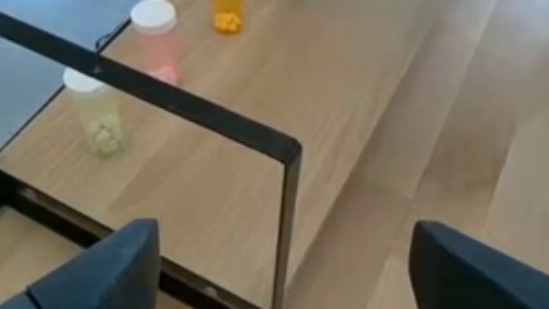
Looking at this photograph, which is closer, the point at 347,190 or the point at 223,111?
the point at 223,111

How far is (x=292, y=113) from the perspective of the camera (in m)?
0.392

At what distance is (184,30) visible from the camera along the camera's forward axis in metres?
0.438

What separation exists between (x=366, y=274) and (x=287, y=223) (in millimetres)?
155

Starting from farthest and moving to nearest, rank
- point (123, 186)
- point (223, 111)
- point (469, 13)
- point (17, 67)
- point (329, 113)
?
point (17, 67)
point (469, 13)
point (329, 113)
point (123, 186)
point (223, 111)

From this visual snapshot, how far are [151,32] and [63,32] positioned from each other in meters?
1.421

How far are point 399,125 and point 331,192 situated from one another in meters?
0.121

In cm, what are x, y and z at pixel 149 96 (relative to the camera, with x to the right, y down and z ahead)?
(-4.6, -2.1, 21.6)

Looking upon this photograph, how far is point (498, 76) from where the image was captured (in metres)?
0.488

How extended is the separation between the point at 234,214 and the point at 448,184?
0.163 meters

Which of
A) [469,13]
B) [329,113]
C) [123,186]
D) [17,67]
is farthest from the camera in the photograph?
[17,67]

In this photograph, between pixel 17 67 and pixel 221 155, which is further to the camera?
pixel 17 67

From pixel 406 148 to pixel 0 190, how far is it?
28.2 cm

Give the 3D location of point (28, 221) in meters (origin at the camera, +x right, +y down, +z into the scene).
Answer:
(-0.163, 0.044, 0.380)

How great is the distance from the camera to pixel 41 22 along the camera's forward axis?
1.661 metres

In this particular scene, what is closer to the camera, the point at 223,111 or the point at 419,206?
the point at 223,111

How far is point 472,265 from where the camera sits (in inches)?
3.41

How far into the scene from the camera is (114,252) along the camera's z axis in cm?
8.9

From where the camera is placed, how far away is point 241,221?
0.339 meters

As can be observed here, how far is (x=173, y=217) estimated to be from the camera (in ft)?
1.112

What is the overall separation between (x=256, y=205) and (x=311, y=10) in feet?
0.598

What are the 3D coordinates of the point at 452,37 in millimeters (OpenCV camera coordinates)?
(149, -99, 514)

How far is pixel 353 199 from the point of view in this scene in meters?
0.408
